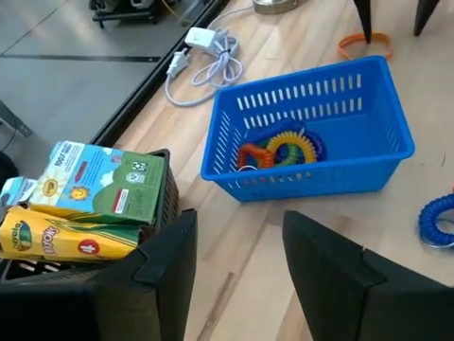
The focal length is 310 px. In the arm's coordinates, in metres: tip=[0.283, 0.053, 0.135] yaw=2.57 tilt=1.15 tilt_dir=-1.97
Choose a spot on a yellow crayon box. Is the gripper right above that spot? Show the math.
Yellow crayon box: at (51, 237)
Where the gripper would land: (304, 339)
Gap right in the image ~ -0.151 m
Gap up in the image ~ 0.055 m
Image right, in the arm's axes = (cos(yaw), sin(yaw)) = (cos(2.57), sin(2.57)) = (-0.841, 0.541)
Image up, in the arm's axes = (-sin(yaw), cos(yaw)) = (-0.541, -0.841)
Move = gap right * image right + gap up * image up = -0.151 * (-0.841, 0.541) + 0.055 * (-0.541, -0.841) = (0.097, -0.128) m
Goal = tip + move = (0.283, 0.053) + (0.097, -0.128) = (0.380, -0.075) m
Distance to move = sqrt(0.097**2 + (-0.128)**2) = 0.161 m
Lined up (within 0.02 m)? 0.161 >= 0.02, so no
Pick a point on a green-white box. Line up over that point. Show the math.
Green-white box: at (98, 180)
Where the gripper would land: (304, 339)
Gap right in the image ~ -0.136 m
Gap up in the image ~ 0.113 m
Image right, in the arm's axes = (cos(yaw), sin(yaw)) = (cos(2.57), sin(2.57)) = (-0.841, 0.541)
Image up, in the arm's axes = (-sin(yaw), cos(yaw)) = (-0.541, -0.841)
Move = gap right * image right + gap up * image up = -0.136 * (-0.841, 0.541) + 0.113 * (-0.541, -0.841) = (0.053, -0.169) m
Goal = tip + move = (0.283, 0.053) + (0.053, -0.169) = (0.336, -0.116) m
Distance to move = sqrt(0.053**2 + (-0.169)**2) = 0.177 m
Lined up to begin with (within 0.02 m)? 0.177 >= 0.02, so no
